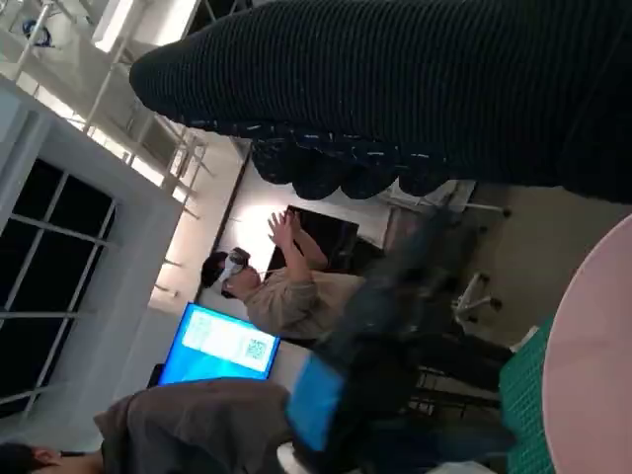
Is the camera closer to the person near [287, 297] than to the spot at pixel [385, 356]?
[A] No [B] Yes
A
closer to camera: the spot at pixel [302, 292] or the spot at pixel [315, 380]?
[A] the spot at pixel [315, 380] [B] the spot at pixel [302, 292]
A
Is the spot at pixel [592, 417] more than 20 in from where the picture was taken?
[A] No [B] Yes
A
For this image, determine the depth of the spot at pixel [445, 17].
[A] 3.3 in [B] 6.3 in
A
